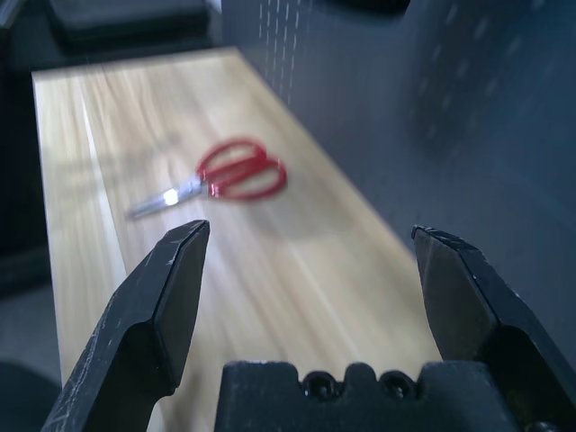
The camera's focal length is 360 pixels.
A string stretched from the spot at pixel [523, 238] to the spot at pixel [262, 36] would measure 390 mm.
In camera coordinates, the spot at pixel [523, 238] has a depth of 224 mm.
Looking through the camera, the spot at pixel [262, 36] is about 468 mm away.
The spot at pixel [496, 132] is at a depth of 221 mm.
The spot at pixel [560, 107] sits 186 mm from the camera.
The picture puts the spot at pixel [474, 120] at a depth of 232 mm.
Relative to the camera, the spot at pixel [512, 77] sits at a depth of 203 mm.
